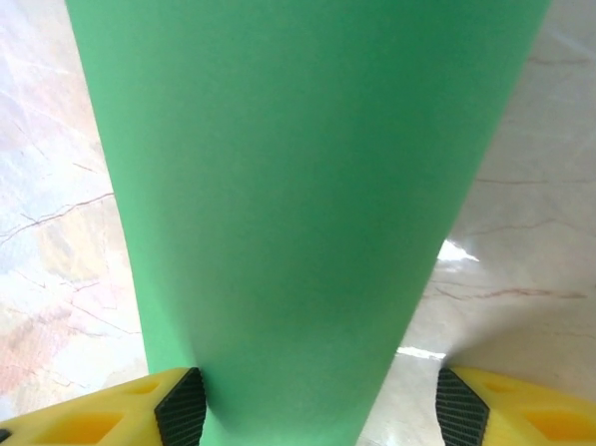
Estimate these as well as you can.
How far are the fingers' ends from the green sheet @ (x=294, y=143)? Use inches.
2.2 in away.
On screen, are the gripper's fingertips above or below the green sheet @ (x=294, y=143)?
The gripper's fingertips appear below the green sheet @ (x=294, y=143) in the photo.
